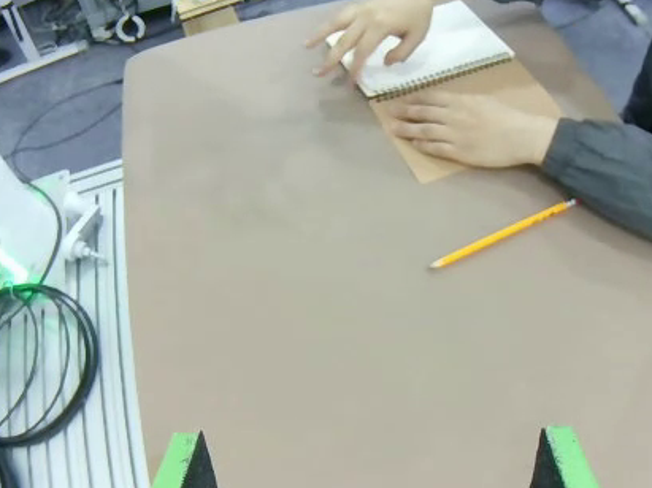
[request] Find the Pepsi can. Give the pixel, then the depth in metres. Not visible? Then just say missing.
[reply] missing
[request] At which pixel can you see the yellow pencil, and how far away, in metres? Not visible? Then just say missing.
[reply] x=502, y=235, 0.55 meters
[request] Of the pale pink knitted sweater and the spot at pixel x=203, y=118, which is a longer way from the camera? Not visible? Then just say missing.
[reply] missing
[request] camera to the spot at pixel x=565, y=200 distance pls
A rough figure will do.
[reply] About 0.57 meters
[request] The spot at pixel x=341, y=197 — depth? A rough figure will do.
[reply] About 0.60 meters
